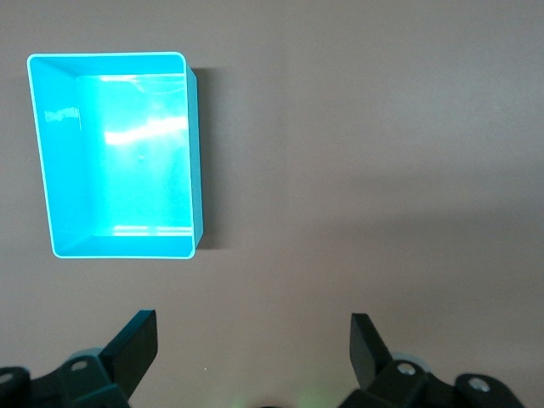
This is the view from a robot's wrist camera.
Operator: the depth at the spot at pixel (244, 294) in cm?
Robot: 65.7 cm
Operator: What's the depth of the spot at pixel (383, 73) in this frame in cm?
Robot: 57.3 cm
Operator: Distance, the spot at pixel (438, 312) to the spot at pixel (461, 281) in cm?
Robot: 7.7 cm
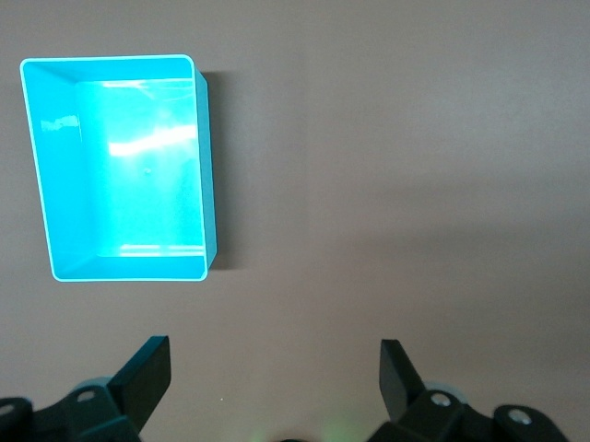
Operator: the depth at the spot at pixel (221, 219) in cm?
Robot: 61.9 cm
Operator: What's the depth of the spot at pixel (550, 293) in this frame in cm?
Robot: 63.2 cm
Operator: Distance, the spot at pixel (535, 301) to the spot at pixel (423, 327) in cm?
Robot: 20.3 cm
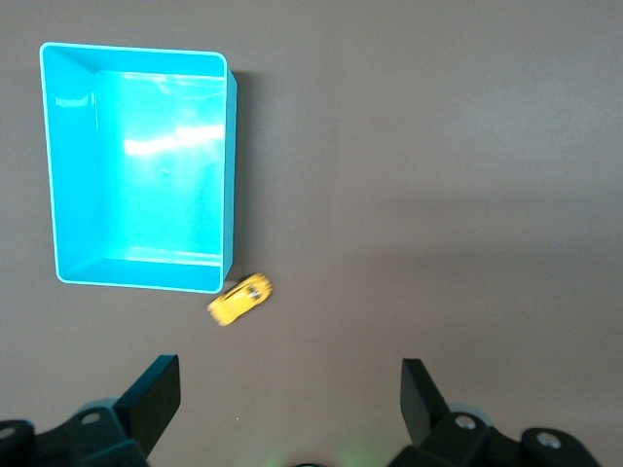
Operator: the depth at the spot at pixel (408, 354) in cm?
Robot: 65.3 cm
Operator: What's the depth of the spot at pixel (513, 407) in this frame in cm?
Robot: 66.9 cm
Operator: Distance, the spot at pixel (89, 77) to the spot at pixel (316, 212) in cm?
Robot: 39.9 cm
